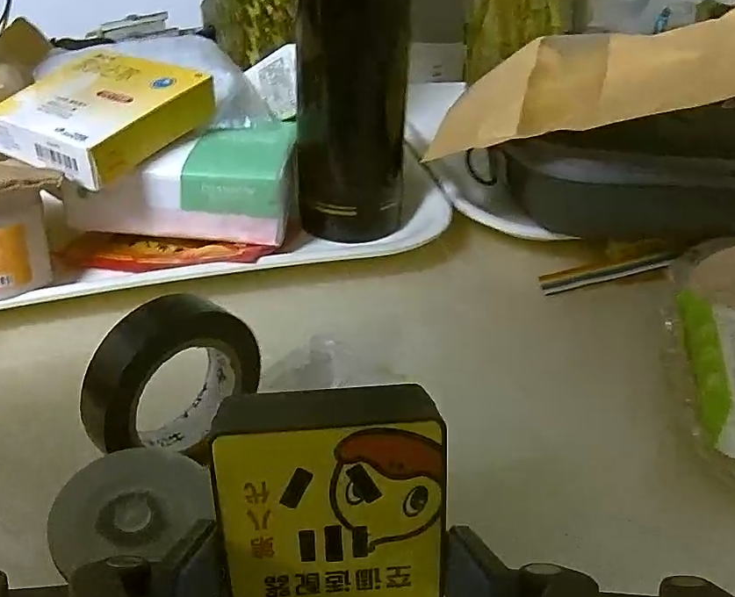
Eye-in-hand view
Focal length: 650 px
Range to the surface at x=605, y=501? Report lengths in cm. 24.4 cm.
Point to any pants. This photo doesn't show any pants.
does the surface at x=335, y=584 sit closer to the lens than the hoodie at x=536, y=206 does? The camera can't see the hoodie from here.
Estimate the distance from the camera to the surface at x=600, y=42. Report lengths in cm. 36.8 cm.
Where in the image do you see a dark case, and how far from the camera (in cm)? x=650, y=182, 34.0 cm
